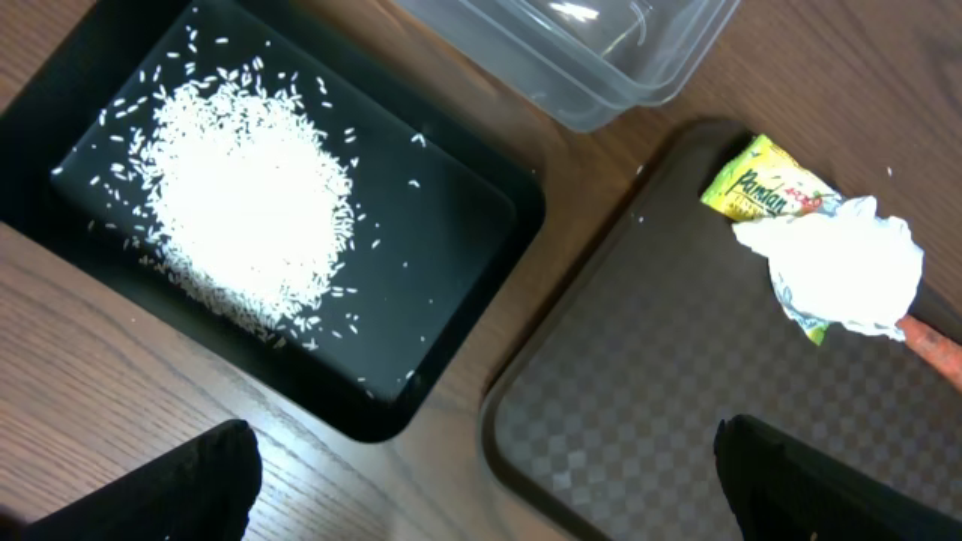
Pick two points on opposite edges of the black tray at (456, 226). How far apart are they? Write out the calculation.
Physical size ≈ 28.5 cm
Edge pixels: (54, 55), (477, 317)
Size in pixels = √((477 - 54)² + (317 - 55)²) = 498 px
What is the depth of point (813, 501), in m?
0.068
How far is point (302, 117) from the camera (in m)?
0.312
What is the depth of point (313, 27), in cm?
30.9
